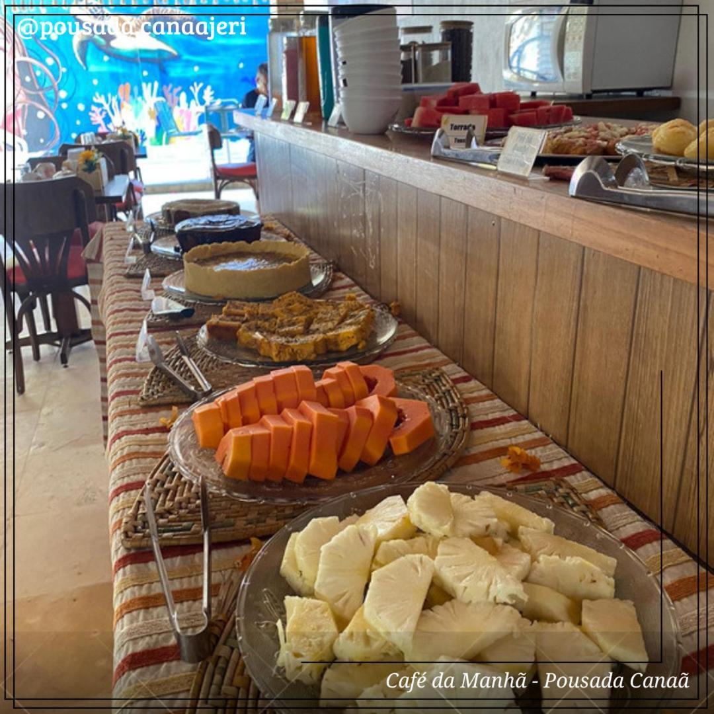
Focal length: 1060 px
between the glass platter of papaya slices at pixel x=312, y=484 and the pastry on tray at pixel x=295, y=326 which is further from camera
The pastry on tray
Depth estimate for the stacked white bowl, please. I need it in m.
Approximately 1.86 m
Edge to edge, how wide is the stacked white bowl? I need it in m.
Approximately 0.11 m
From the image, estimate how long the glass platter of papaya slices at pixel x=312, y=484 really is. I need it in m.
Approximately 0.32 m
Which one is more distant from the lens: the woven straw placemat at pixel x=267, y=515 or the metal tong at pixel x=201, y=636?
The woven straw placemat
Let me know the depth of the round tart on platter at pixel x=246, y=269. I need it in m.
Approximately 1.86 m
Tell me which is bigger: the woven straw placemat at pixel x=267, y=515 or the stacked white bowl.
The woven straw placemat
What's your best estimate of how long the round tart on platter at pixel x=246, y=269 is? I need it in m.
Approximately 0.22 m
